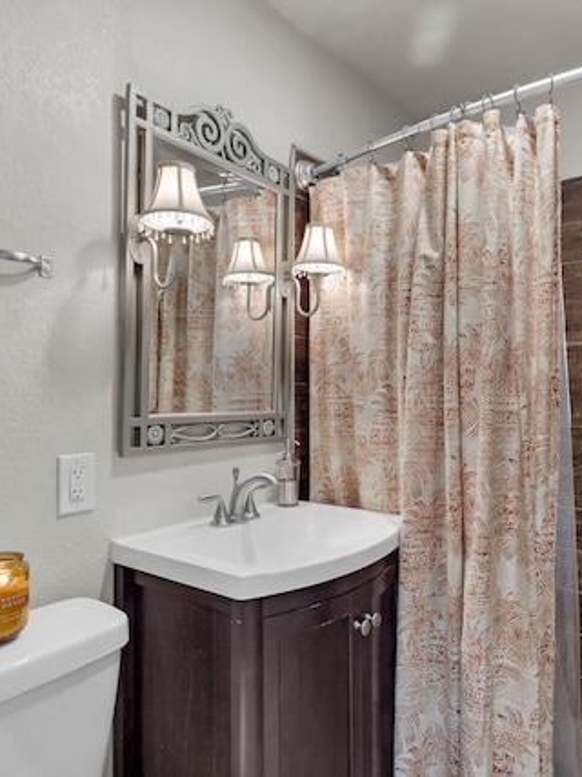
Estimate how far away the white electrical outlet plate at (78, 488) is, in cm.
125.4
